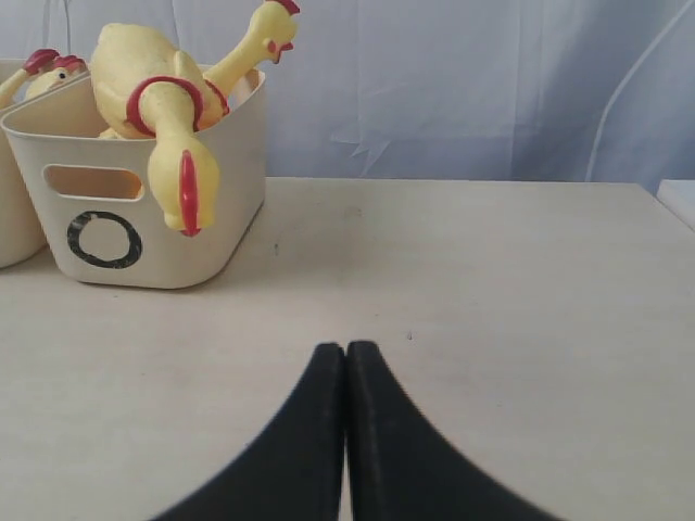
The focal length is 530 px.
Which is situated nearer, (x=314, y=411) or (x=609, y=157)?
(x=314, y=411)

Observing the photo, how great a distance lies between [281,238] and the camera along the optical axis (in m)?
0.564

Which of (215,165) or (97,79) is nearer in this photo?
(215,165)

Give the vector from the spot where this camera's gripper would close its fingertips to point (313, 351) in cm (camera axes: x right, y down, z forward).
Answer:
(-2.4, 5.5, 29.1)

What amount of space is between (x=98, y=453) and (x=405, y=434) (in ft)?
1.047

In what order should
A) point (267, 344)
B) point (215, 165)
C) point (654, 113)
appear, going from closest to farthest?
point (215, 165) < point (267, 344) < point (654, 113)

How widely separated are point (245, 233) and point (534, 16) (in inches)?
18.17

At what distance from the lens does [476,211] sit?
621mm

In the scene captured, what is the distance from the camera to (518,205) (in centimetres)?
63.6

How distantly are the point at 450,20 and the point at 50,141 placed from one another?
51.1 cm

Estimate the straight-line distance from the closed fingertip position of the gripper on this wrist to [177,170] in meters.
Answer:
0.196

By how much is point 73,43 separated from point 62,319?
496 millimetres

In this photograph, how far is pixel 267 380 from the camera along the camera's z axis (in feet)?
1.270

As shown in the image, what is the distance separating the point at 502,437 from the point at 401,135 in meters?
0.520

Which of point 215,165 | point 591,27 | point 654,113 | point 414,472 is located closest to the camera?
point 414,472

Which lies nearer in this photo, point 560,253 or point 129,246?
point 129,246

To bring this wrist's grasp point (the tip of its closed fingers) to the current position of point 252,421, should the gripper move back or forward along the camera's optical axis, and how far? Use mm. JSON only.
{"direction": "forward", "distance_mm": 235}

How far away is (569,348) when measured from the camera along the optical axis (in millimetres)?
420

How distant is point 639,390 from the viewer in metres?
0.383

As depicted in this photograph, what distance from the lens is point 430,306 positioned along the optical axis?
1.524 feet

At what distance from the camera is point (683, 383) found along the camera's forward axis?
1.276 ft

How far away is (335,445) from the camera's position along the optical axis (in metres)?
0.081

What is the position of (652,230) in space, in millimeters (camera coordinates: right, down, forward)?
(331, -8, 585)

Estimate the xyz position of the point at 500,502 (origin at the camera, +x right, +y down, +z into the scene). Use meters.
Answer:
(0.017, 0.030, 0.061)

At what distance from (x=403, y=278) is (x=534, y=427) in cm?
18.5

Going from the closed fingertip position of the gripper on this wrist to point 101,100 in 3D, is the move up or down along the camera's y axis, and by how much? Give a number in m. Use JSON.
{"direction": "up", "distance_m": 0.139}

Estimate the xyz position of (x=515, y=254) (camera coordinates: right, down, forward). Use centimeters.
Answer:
(17.1, 1.7, 54.0)
